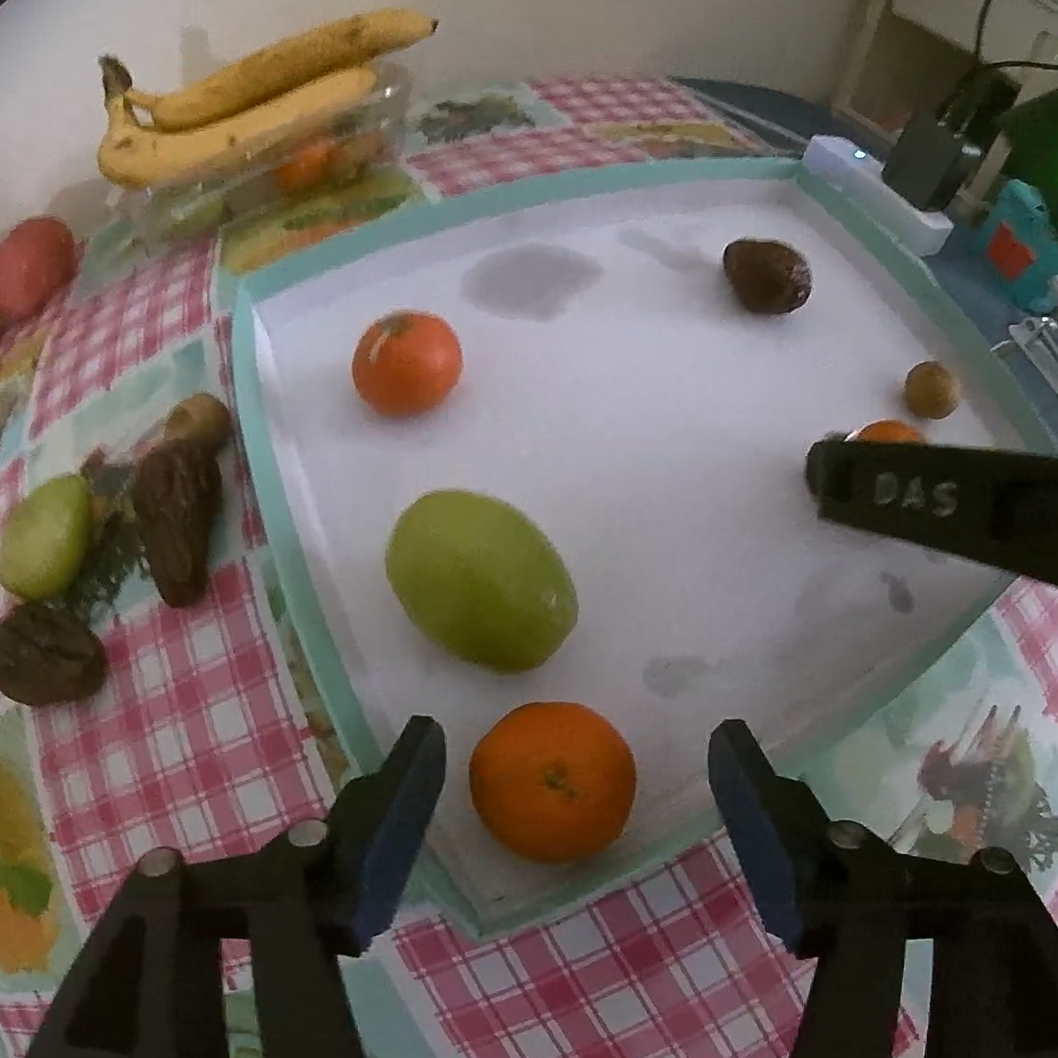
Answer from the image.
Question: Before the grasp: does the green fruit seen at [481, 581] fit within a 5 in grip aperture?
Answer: Yes

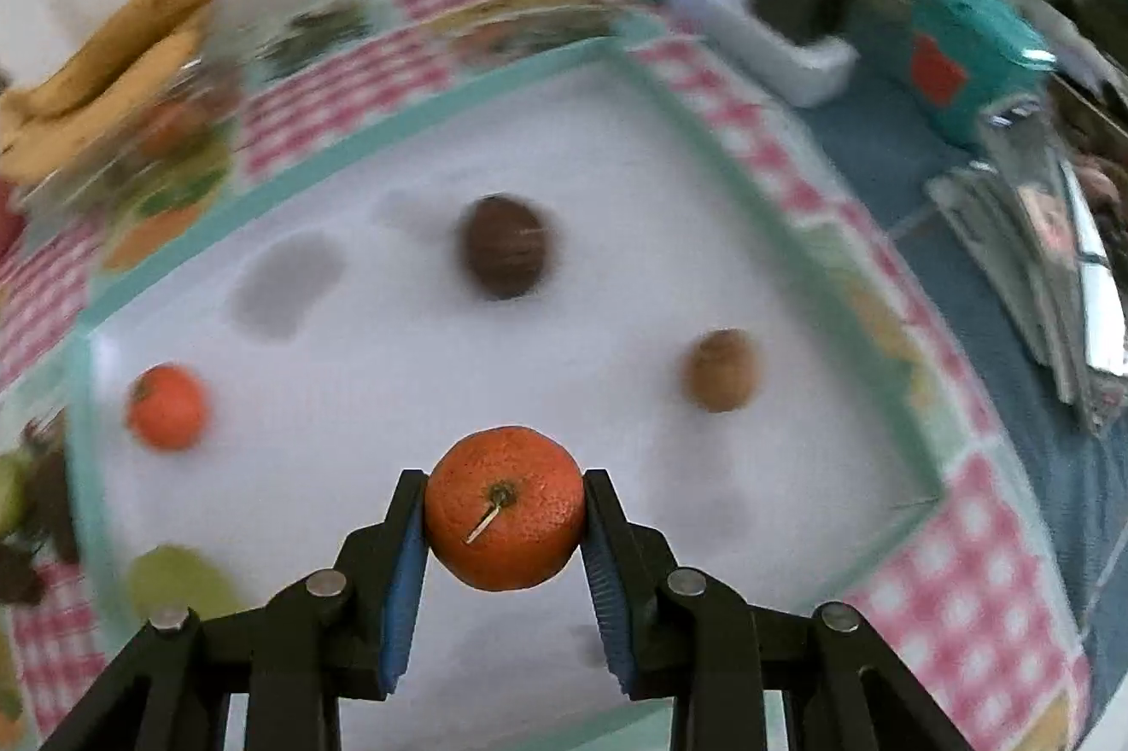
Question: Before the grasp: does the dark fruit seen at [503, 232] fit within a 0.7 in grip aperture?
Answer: No

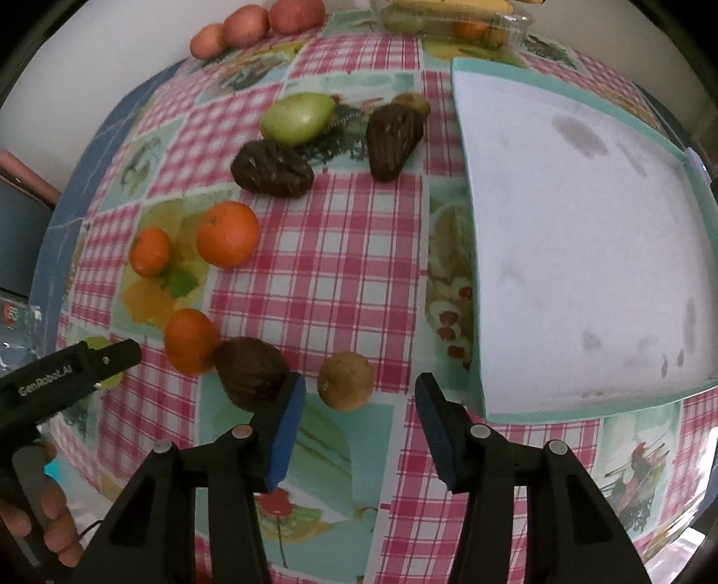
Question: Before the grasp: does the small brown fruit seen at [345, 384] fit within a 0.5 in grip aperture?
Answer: No

